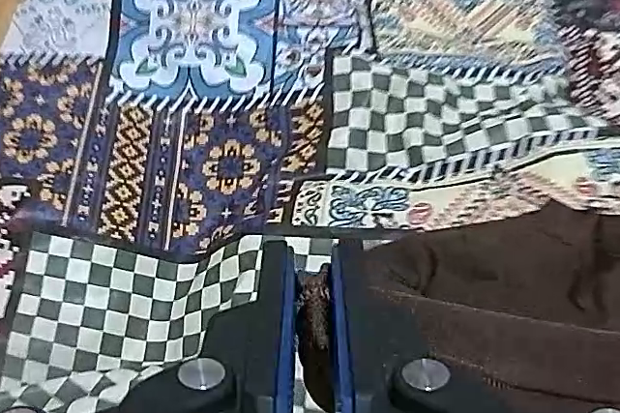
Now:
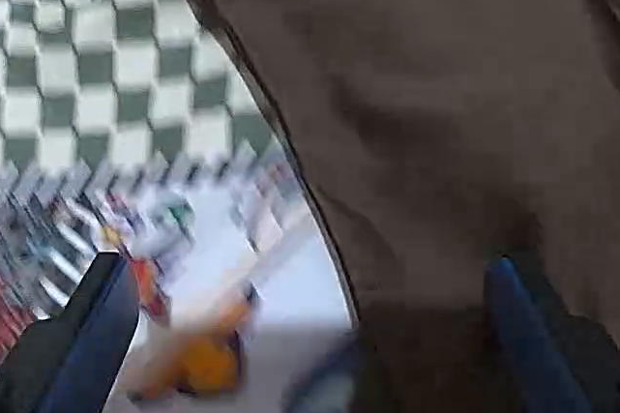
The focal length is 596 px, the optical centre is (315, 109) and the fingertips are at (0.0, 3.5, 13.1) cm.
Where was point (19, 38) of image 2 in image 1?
[114, 320]
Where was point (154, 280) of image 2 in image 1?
out of view
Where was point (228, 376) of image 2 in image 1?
out of view
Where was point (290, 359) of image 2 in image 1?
out of view
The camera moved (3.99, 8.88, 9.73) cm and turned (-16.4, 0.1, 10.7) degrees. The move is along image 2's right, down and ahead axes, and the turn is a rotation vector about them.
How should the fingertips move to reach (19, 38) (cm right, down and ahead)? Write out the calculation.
Same point in image 1: (114, 320)
Lens distortion: too large to triangulate
Estimated depth: about 27.2 cm
Right of the camera: about -14.9 cm
Down from the camera: about -3.6 cm
From the fingertips = (right, down, depth) - fingertips = (-14.9, -3.6, 27.2) - (0.0, 3.5, 13.1) = (-14.9, -7.1, 14.1) cm
Between the fingers? no
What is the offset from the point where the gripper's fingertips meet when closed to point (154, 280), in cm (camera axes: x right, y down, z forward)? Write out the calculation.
Same point in image 1: out of view, so can't triangulate
Estimated depth: about 15.7 cm
Right of the camera: about -4.5 cm
Down from the camera: about 4.8 cm
From the fingertips = (right, down, depth) - fingertips = (-4.5, 4.8, 15.7) - (0.0, 3.5, 13.1) = (-4.5, 1.3, 2.6) cm
Between the fingers? no
